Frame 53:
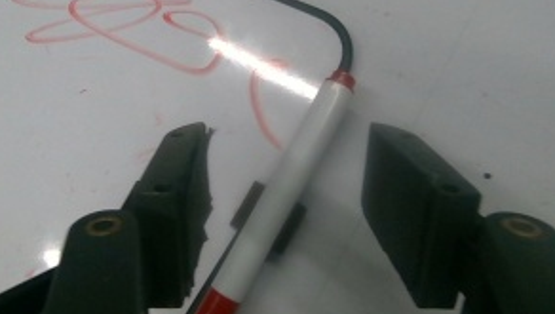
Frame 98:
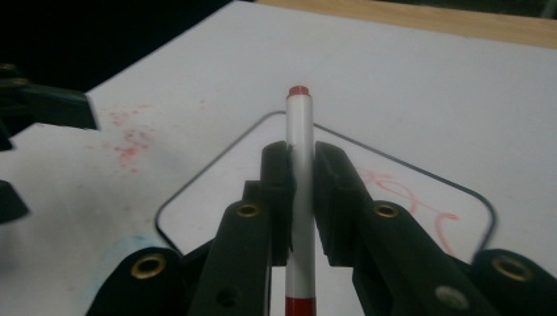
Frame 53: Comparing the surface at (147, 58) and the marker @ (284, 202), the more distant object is the surface at (147, 58).
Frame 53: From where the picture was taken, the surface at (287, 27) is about 0.150 m away.
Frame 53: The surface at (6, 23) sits 0.170 m from the camera.
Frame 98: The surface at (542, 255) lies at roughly 0.164 m from the camera.
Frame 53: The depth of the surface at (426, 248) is 0.077 m.
